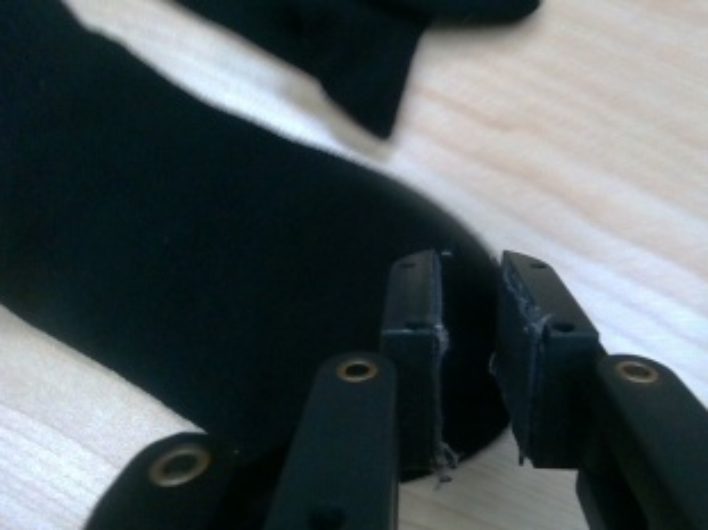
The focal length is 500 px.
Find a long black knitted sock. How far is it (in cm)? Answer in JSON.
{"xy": [183, 242], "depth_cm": 13.4}
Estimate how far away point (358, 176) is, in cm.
14.7
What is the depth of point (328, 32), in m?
0.167
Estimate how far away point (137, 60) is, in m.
0.156
